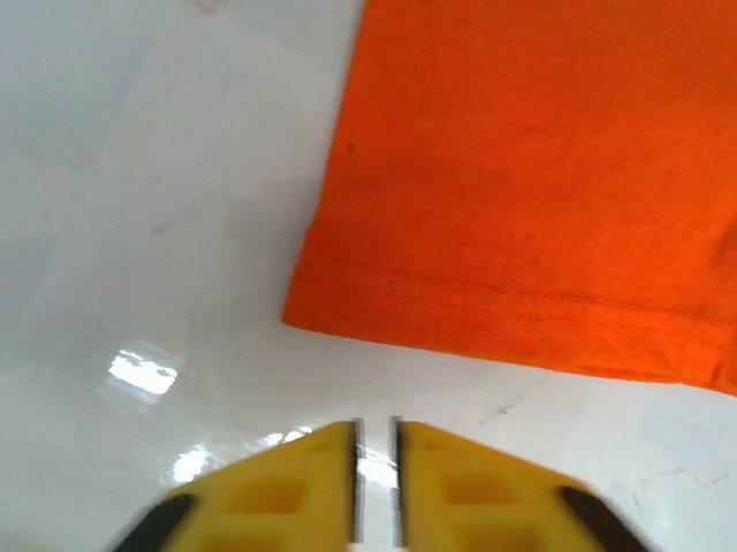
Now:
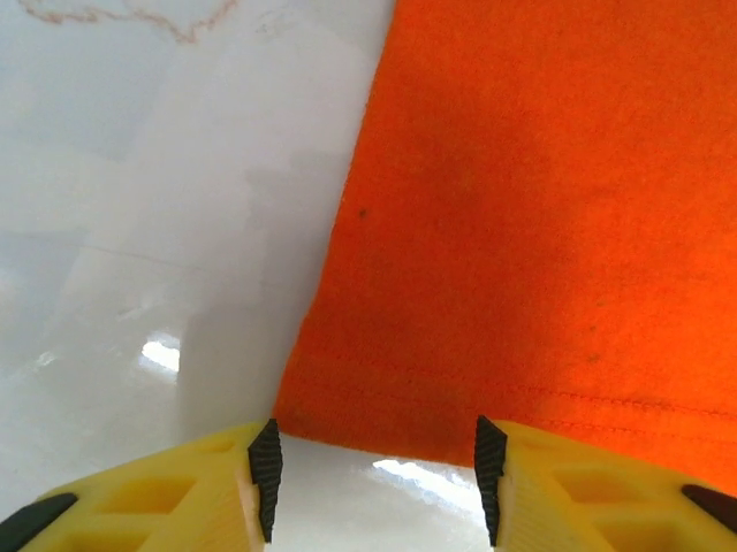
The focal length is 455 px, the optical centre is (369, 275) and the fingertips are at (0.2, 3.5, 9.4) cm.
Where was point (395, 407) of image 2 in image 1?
[382, 303]
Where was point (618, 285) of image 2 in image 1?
[550, 202]
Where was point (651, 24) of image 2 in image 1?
[561, 1]
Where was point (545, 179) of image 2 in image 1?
[489, 120]
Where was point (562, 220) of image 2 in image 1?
[504, 151]
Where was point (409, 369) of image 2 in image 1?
[391, 272]
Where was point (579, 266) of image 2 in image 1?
[519, 187]
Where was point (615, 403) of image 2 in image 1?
[554, 297]
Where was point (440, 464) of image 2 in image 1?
[419, 349]
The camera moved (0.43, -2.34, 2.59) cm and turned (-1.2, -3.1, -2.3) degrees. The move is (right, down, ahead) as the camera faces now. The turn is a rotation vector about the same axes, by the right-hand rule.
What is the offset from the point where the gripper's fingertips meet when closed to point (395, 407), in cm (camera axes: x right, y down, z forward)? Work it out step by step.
In image 1: (382, 303)
Lens distortion: small
Without the rotation = (382, 303) rotated by (1.2, 3.1, 2.3) degrees = (406, 295)
Parallax in y = 295 - 407 = -112 px
Pixels from centre = 295 - 275 = 20 px
Depth = (focal length * move down - pixels from centre * move ahead) / parallax = (455 * (-2.34) - 20 * 2.59) / (-112) = (-1064.7 - 51.8) / (-112) = -1116.5 / (-112) = 10.0 cm
Right of the camera = (x - centre x) * depth / focal length = (395 - 369) * 10.0 / 455 = 0.6 cm
Down from the camera = (y - centre y) * depth / focal length = (407 - 275) * 10.0 / 455 = 2.9 cm
Offset = (right, down, depth) - fingertips = (0.6, 2.9, 10.0) - (0.2, 3.5, 9.4) = (0.4, -0.6, 0.6) cm
Between the fingers? maybe
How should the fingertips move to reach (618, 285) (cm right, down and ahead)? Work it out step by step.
In image 1: (550, 202)
Lens distortion: small
Without the rotation = (550, 202) rotated by (1.2, 3.1, 2.3) degrees = (583, 198)
Parallax in y = 198 - 285 = -87 px
Pixels from centre = 198 - 275 = -77 px
Depth = (focal length * move down - pixels from centre * move ahead) / parallax = (455 * (-2.34) - (-77) * 2.59) / (-87) = (-1064.7 - (-199.43)) / (-87) = -865.27 / (-87) = 9.9 cm
Right of the camera = (x - centre x) * depth / focal length = (618 - 369) * 9.9 / 455 = 5.4 cm
Down from the camera = (y - centre y) * depth / focal length = (285 - 275) * 9.9 / 455 = 0.2 cm
Offset = (right, down, depth) - fingertips = (5.4, 0.2, 9.9) - (0.2, 3.5, 9.4) = (5.2, -3.3, 0.5) cm
Between the fingers? no
